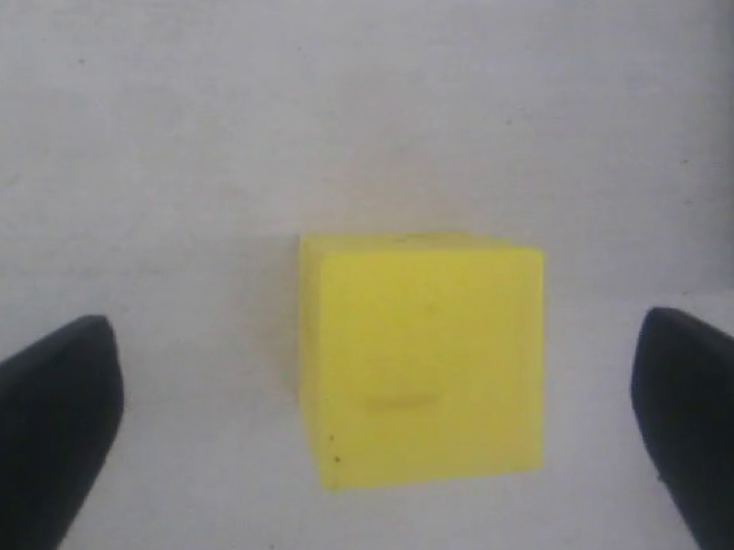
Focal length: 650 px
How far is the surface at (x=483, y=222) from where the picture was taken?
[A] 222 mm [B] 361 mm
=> A
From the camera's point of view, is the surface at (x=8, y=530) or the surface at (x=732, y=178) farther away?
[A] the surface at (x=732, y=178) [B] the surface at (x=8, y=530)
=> A
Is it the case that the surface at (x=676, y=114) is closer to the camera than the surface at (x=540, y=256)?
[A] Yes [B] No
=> B
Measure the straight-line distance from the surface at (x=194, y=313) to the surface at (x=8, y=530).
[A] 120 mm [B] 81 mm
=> A
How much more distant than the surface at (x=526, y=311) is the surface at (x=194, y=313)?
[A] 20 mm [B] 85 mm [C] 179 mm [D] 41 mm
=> D
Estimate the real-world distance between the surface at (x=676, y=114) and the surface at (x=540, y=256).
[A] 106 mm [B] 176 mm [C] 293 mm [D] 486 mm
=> A
